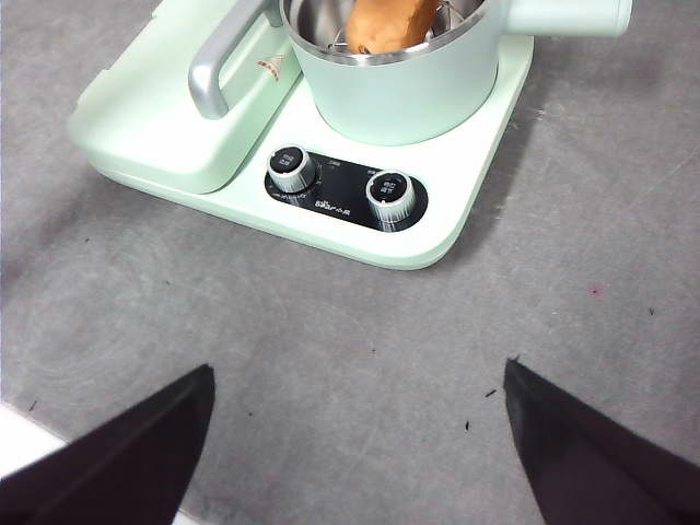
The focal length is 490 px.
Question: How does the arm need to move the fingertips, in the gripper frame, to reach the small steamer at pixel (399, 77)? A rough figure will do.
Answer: 3 centimeters right, then 7 centimeters up, then 24 centimeters forward

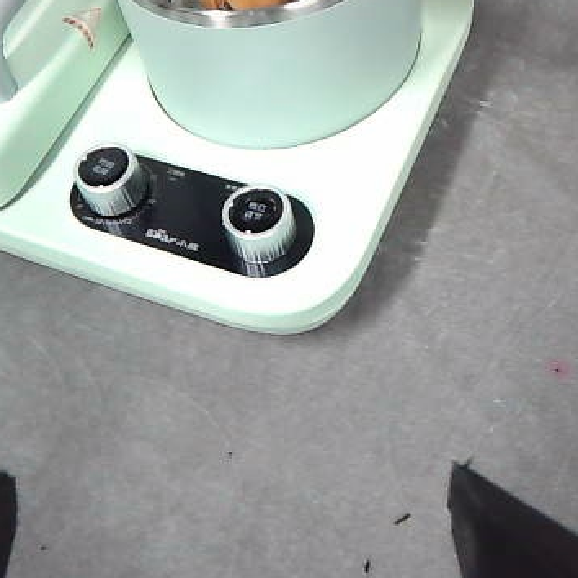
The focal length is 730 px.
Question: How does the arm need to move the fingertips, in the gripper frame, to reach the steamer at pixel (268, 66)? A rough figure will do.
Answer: 2 centimeters right, then 6 centimeters up, then 25 centimeters forward

